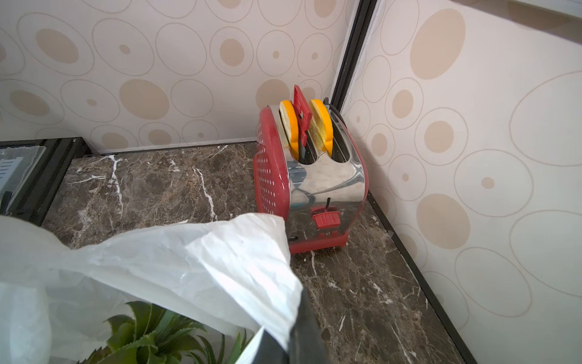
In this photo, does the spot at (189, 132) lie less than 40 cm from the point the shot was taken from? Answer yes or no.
No
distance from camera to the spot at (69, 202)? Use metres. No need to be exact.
0.42 m, roughly.
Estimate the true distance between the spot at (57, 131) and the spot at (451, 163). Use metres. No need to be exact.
Somewhere around 0.90 m.
